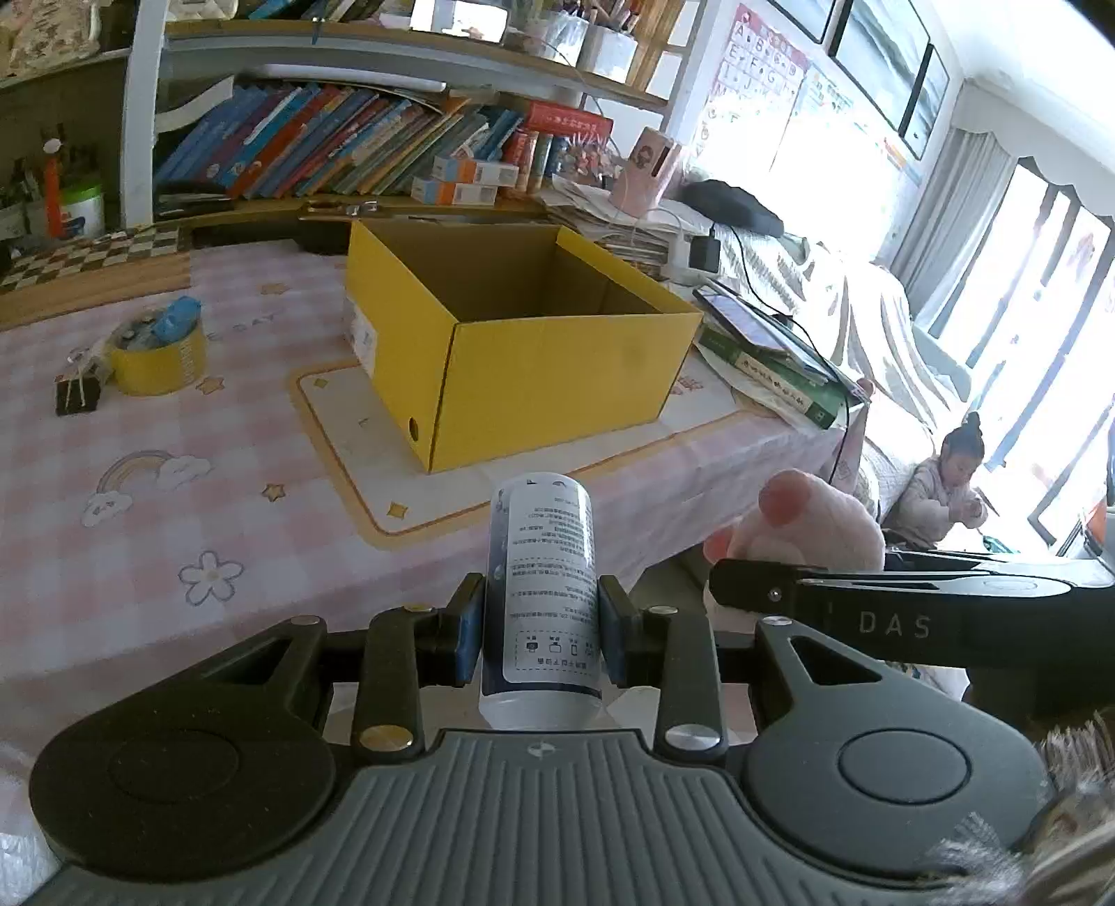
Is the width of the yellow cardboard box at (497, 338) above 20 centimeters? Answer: yes
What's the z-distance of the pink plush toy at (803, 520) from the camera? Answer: Roughly 171 millimeters.
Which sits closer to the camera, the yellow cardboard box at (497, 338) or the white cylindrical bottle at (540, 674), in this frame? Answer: I'd say the white cylindrical bottle.
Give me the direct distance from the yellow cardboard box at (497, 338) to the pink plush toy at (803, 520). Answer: approx 206 millimeters
